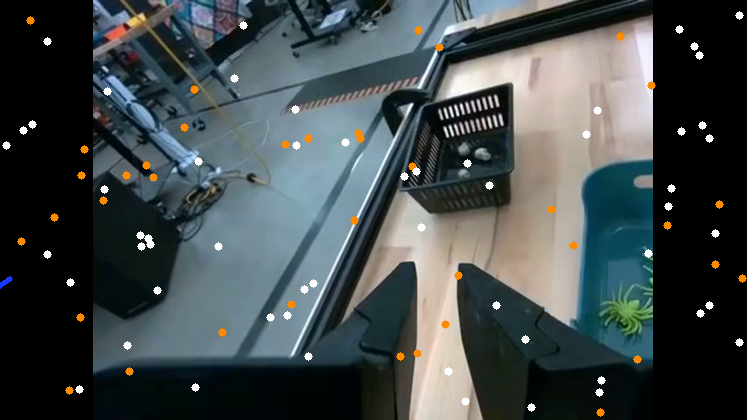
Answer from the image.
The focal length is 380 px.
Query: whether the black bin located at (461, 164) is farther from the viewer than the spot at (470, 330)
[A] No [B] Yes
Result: [B] Yes
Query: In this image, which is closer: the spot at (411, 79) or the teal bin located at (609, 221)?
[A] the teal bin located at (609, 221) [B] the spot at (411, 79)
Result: [A] the teal bin located at (609, 221)
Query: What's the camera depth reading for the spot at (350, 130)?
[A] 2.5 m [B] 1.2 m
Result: [A] 2.5 m
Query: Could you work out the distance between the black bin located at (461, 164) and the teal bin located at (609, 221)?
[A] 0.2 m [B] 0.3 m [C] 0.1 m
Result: [A] 0.2 m
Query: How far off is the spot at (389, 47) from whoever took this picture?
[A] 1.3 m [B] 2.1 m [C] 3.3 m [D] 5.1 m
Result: [C] 3.3 m
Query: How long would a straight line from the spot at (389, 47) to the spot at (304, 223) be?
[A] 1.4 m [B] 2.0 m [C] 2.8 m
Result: [B] 2.0 m
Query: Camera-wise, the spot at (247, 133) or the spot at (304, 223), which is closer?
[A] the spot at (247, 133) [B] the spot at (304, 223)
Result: [B] the spot at (304, 223)
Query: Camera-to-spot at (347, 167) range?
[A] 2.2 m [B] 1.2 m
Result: [A] 2.2 m
